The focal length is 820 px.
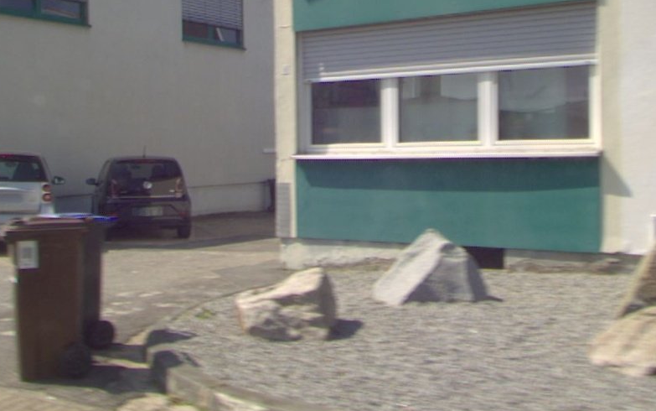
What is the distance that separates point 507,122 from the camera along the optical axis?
28.0 feet

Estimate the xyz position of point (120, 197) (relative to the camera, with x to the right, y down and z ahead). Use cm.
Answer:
(-369, -14, 1472)

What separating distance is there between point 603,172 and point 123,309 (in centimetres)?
469

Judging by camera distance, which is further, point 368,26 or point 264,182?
point 264,182

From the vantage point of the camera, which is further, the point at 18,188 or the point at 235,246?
the point at 235,246

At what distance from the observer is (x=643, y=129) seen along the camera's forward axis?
762 centimetres

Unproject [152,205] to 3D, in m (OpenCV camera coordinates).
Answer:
(-3.09, -0.02, 14.60)

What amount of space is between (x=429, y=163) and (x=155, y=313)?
326 cm

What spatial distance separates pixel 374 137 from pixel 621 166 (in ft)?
9.32

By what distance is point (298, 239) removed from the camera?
9.84 metres

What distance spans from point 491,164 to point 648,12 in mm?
2061

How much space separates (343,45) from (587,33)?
281cm

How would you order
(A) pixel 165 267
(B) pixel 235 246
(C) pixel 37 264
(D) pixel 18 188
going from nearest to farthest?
(C) pixel 37 264 < (A) pixel 165 267 < (D) pixel 18 188 < (B) pixel 235 246

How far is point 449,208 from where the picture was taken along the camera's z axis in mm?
8707

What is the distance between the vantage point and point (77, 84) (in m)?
17.5

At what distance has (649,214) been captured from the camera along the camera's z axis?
25.2 ft

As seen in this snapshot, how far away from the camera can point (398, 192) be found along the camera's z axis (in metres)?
9.02

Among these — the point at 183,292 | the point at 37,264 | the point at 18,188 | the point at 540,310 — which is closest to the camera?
the point at 37,264

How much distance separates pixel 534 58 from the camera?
27.0 feet

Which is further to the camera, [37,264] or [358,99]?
[358,99]

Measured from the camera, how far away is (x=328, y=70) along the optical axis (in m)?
9.57

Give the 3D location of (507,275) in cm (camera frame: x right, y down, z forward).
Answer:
(180, 67, 826)

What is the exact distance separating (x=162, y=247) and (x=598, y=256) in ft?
25.7
